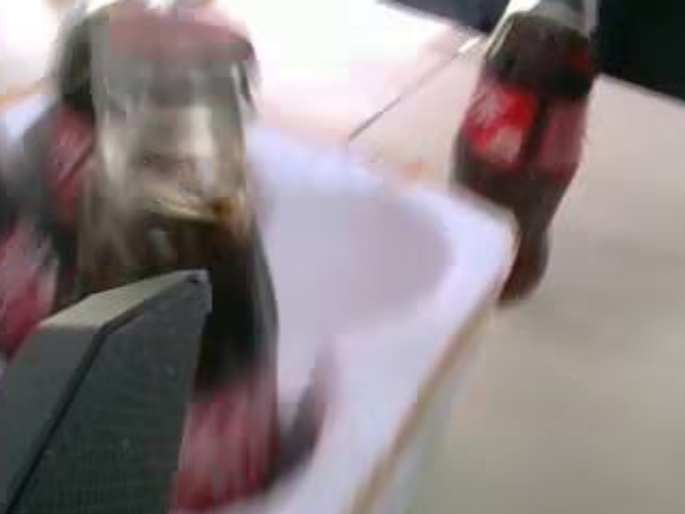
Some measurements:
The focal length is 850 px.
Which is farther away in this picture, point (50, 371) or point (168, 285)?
Probably point (168, 285).
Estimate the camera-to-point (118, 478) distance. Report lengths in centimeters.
Roughly 7.7 centimetres from the viewpoint.
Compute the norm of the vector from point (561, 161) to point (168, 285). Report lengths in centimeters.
That's roughly 29.4 centimetres.
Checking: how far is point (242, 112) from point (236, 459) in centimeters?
Straight line: 7.5 centimetres.
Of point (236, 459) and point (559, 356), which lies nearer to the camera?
Pretty sure it's point (236, 459).
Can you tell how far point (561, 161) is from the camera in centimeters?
Roughly 36.4 centimetres from the viewpoint.
